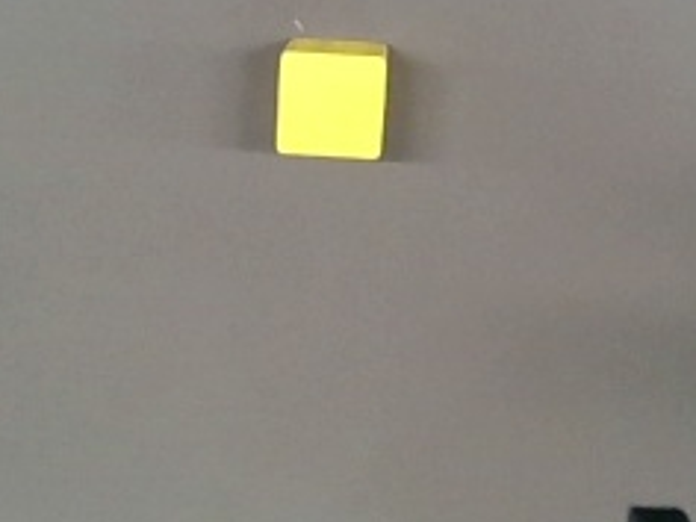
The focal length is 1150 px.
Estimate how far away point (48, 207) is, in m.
0.600
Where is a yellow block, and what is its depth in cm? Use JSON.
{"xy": [331, 84], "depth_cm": 53.1}
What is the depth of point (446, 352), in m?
0.611
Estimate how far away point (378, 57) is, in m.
0.531
